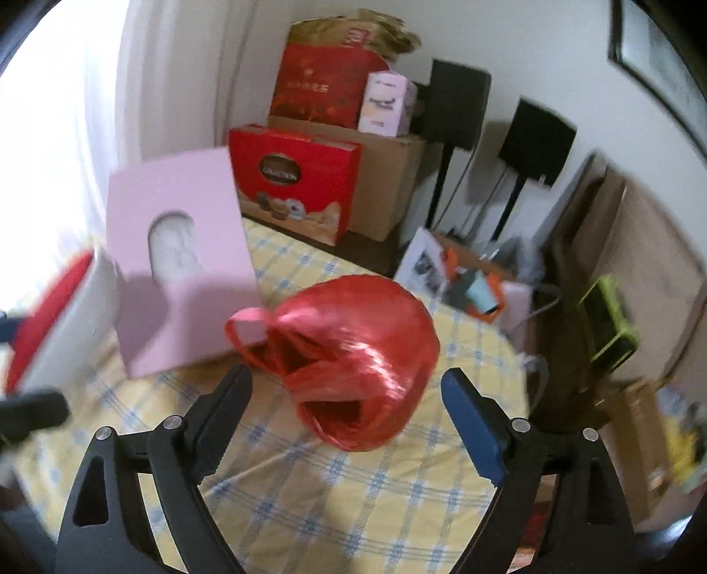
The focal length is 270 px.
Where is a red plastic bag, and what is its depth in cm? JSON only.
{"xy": [354, 353], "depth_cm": 12.5}
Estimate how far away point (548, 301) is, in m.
0.55
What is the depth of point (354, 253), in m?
0.65
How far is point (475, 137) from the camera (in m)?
0.53
